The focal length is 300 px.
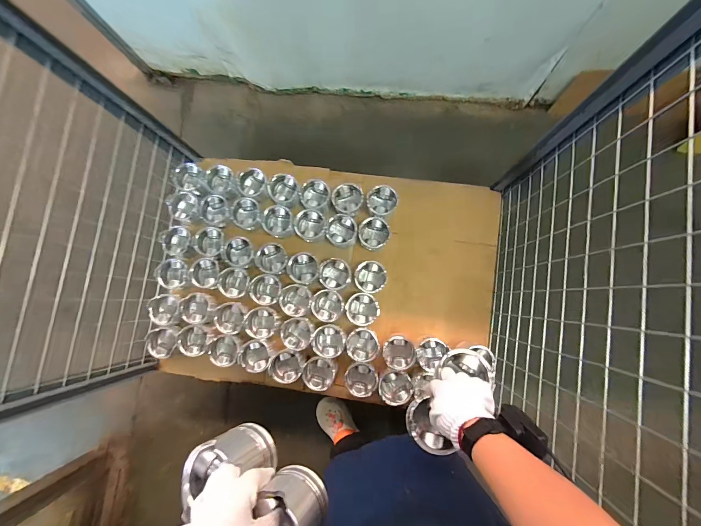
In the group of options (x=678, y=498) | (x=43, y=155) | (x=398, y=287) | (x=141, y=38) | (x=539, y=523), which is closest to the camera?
(x=539, y=523)

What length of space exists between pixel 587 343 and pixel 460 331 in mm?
431

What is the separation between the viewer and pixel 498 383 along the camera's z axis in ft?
2.625

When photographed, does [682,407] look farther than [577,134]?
No

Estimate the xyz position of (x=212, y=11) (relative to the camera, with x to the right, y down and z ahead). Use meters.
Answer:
(-0.450, -0.823, 0.996)

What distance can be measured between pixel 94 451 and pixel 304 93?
152.9 centimetres

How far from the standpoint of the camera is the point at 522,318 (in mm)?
729

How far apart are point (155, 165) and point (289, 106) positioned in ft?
2.025

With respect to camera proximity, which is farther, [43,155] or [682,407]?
[43,155]

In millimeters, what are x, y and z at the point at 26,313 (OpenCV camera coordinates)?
(-633, 98, 596)

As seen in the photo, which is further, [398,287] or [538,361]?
[398,287]

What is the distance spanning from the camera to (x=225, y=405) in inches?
46.73

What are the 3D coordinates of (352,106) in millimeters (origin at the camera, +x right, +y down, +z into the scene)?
(8, -637, 1239)

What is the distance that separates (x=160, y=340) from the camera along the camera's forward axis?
0.919 meters

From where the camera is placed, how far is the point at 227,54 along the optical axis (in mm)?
1104

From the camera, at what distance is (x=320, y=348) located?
34.75 inches

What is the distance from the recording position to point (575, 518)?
0.282m

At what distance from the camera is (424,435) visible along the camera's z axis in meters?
0.516

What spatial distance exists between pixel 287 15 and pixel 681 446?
4.763 feet

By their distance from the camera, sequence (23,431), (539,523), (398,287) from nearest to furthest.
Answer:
(539,523) → (398,287) → (23,431)

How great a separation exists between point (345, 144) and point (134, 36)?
837mm

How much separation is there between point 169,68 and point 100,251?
0.883 m

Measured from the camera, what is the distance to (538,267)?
690 millimetres
